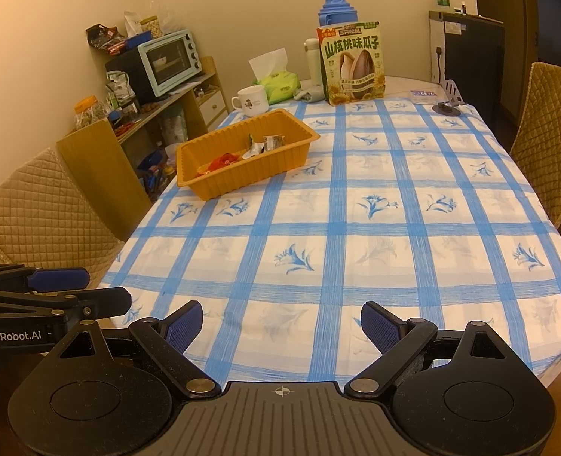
excess range of the large green sunflower-seed bag at 353,63 relative to the orange tray at 223,183 (centimetres):
17
camera-to-point 141,185 distance (centimetres):
108
camera-nearest of point 333,233 and point 475,309:
point 475,309
point 297,240 depth (centimetres):
41
